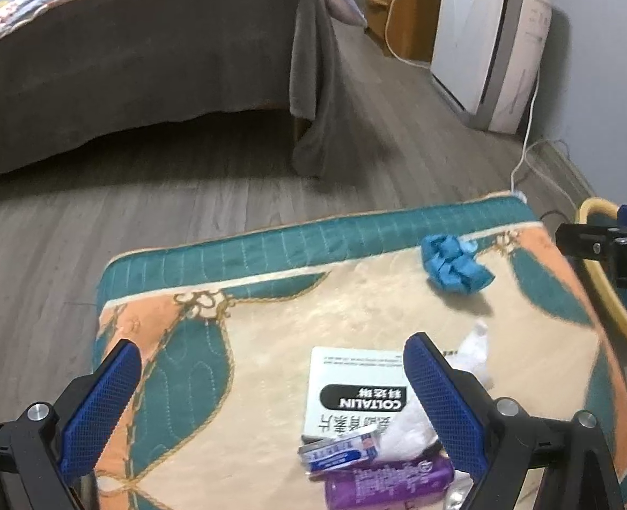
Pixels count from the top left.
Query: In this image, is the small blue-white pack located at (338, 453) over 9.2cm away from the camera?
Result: yep
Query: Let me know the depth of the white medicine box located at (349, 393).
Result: 22.4cm
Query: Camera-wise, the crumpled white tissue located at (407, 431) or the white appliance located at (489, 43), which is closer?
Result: the crumpled white tissue
